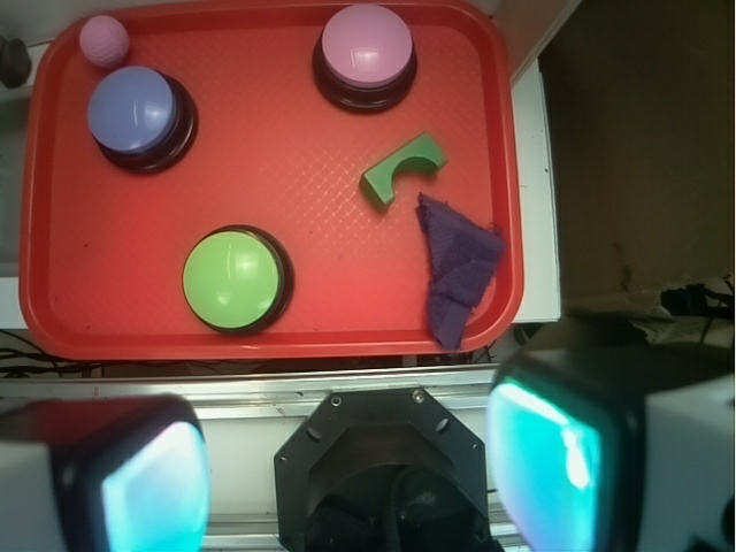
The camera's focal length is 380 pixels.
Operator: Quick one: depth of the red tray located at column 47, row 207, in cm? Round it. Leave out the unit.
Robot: 30
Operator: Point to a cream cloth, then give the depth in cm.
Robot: not in this picture
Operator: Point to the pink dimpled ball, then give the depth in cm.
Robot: column 104, row 40, 28cm
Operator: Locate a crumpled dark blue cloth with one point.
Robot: column 459, row 270
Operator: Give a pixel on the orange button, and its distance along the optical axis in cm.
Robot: orange button not visible
